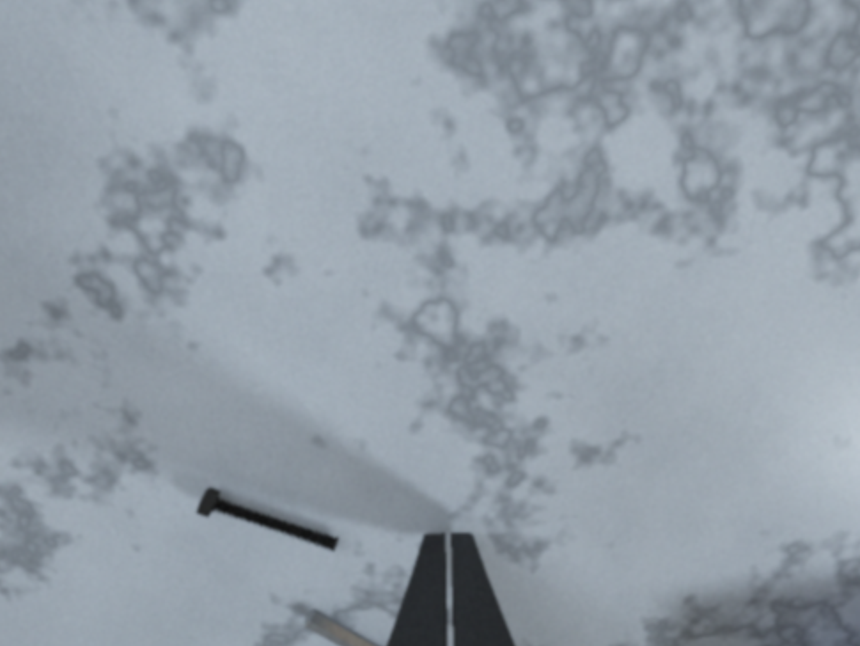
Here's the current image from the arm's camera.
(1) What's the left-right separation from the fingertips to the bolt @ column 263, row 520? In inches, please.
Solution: left by 1.4 inches
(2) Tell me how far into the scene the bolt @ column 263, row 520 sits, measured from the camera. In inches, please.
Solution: 4.3 inches
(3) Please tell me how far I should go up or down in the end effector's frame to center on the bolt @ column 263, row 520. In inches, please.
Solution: up by 0.2 inches
